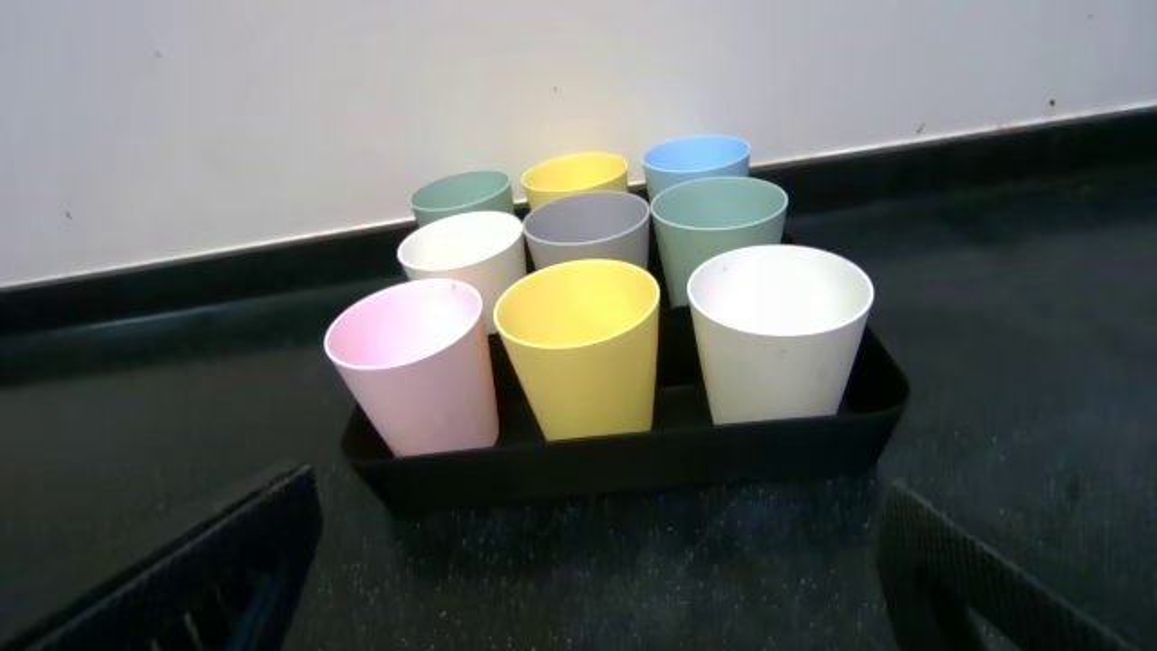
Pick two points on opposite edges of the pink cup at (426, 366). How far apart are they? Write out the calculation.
Physical span ≈ 6.9 cm
Edge pixels: (345, 377), (488, 358)
Apparent span = √((488 - 345)² + (377 - 358)²) = 144 px
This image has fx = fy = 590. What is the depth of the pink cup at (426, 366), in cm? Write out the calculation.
Distance from the camera = focal length × physical span / apparent span = 590 × 6.9 / 144 = 28.3 cm
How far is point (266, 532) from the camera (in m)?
0.091
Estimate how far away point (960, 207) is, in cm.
46.2
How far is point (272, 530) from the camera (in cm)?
9.2
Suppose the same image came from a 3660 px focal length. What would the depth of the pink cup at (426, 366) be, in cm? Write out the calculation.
Distance from the camera = focal length × physical span / apparent span = 3660 × 6.9 / 144 = 175.4 cm
